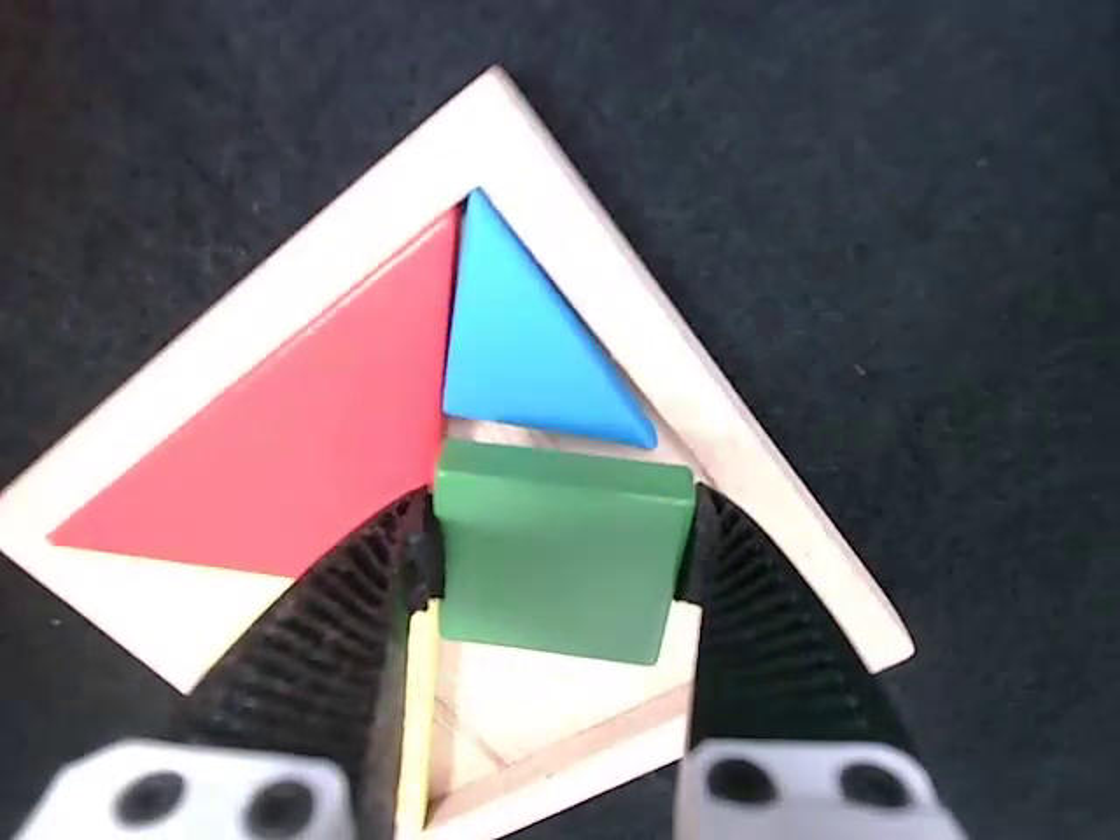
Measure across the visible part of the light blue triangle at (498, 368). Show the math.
Physical size ≈ 2.8 cm
Opposite edges: (445, 410), (575, 309)
Apparent size = √((575 - 445)² + (410 - 309)²) = 165 px
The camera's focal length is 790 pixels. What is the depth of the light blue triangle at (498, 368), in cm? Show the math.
Depth = focal length × physical size / apparent size = 790 × 2.8 / 165 = 13.4 cm
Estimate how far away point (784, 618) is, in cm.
9.9
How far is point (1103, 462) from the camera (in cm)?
13.9
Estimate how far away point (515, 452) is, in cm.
12.3
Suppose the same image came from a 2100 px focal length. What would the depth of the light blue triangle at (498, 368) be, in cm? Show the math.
Depth = focal length × physical size / apparent size = 2100 × 2.8 / 165 = 35.6 cm
